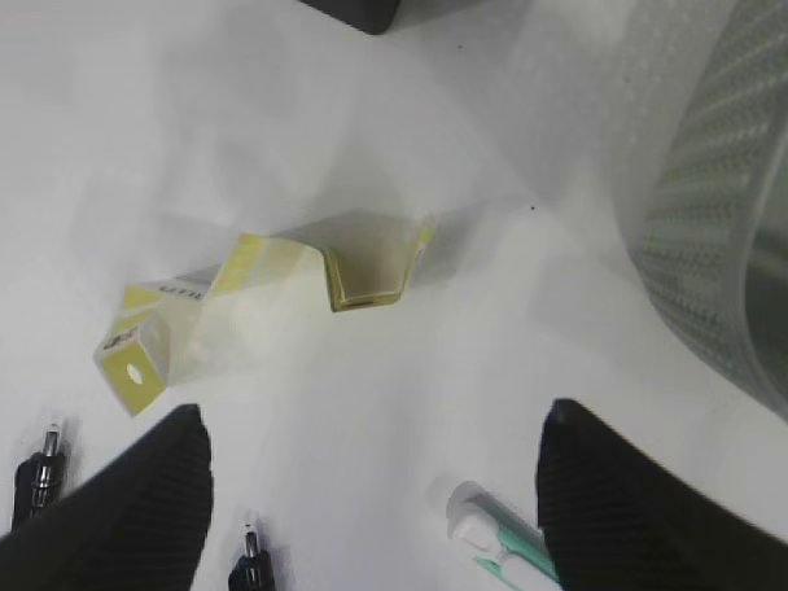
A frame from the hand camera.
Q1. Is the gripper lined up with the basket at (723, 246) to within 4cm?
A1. no

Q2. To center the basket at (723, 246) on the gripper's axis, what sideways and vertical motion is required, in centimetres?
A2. right 7.7, then up 2.4

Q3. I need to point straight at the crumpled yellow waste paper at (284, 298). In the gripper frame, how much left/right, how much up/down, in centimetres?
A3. left 2.8, then down 2.3

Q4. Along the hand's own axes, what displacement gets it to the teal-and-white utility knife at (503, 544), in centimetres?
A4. right 4.6, then down 9.6, then forward 6.0

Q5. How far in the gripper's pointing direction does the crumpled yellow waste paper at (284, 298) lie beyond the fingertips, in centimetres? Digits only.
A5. 10.3

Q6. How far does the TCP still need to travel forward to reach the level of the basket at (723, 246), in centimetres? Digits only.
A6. 2.7

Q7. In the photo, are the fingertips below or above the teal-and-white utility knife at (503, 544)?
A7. above

